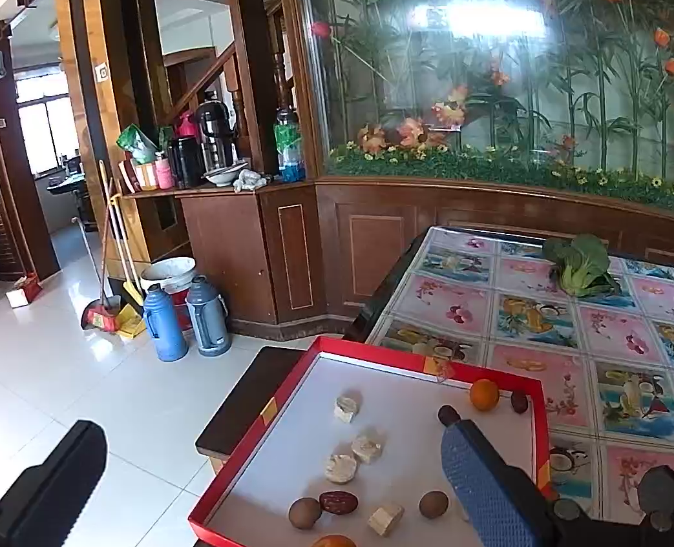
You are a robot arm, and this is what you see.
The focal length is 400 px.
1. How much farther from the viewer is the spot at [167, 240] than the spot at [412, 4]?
0.84 m
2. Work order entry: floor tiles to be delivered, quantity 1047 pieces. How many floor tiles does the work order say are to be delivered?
The work order says 1047 pieces are to be delivered.
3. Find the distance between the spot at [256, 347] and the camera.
1.79 m
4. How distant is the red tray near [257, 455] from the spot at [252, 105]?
1.52 m
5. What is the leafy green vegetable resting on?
It is resting on the table covered with a patterned tablecloth.
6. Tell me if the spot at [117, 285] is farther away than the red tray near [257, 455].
yes
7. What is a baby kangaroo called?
A joey
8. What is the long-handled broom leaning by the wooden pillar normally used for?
It is normally used for sweeping dirt and dust off the floor.
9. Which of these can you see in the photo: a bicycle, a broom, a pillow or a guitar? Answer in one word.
Broom
